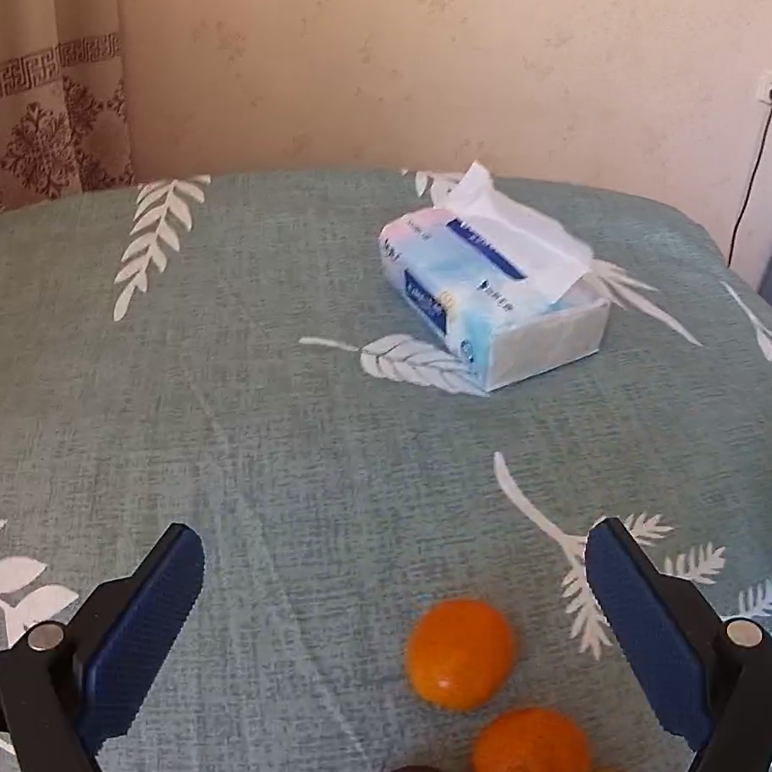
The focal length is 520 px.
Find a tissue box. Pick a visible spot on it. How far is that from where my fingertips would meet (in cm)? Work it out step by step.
Where the fingertips would meet: at (392, 519), depth ≈ 13.1 cm
Tissue box: at (472, 295), depth ≈ 27.1 cm
Forward = object depth − fingertip depth = 27.1 − 13.1 = 14.0 cm
Right of the fingertips ≈ 4.2 cm
Down from the fingertips ≈ -8.1 cm
Distance = √(forward² + right² + down²) = √(14.0² + 4.2² + (-8.1)²) = 16.7 cm
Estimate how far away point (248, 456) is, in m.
0.238
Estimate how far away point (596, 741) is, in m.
0.151
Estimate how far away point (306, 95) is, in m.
0.896
